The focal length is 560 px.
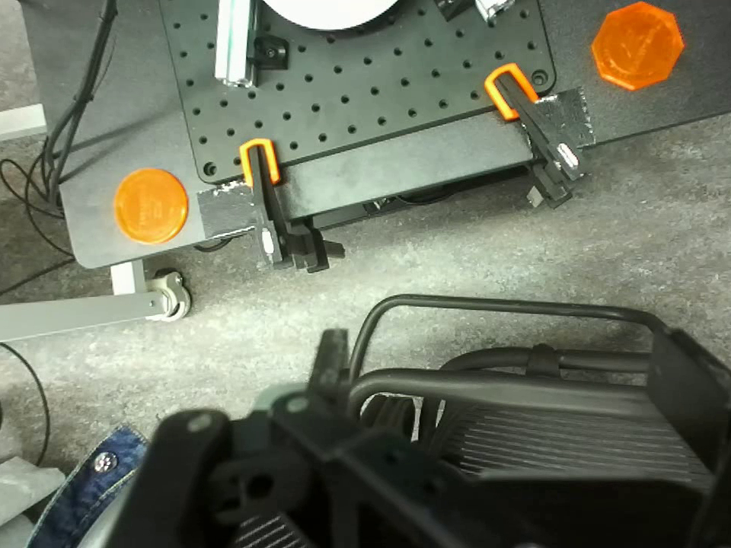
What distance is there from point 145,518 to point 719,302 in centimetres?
126.1

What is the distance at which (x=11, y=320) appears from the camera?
0.829m

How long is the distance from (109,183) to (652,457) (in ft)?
2.441

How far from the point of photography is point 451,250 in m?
1.209

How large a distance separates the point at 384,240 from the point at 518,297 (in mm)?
316

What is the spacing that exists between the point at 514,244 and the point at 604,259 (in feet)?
0.609

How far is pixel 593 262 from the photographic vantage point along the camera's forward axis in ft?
3.766

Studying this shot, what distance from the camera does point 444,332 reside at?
3.981ft

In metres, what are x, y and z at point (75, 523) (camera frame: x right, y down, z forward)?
(-0.255, 0.219, 0.502)

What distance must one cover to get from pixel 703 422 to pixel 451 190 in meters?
1.023

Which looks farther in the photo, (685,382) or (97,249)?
(97,249)

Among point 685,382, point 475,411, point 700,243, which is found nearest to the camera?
point 685,382

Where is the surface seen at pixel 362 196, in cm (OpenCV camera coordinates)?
(-0.2, -6.6, 47.6)

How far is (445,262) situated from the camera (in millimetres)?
1212

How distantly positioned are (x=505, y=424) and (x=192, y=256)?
33.83 inches

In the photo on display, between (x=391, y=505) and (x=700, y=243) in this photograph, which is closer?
(x=391, y=505)

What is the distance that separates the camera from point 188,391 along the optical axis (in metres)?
1.338

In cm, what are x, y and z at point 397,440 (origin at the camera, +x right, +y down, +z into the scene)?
(0.6, 2.9, 9.7)

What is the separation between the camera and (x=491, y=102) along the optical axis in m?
0.446

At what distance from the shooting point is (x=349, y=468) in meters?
0.090

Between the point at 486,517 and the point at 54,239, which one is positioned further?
the point at 54,239

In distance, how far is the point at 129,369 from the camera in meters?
1.368

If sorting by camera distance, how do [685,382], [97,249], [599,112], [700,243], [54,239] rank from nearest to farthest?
1. [685,382]
2. [599,112]
3. [97,249]
4. [700,243]
5. [54,239]
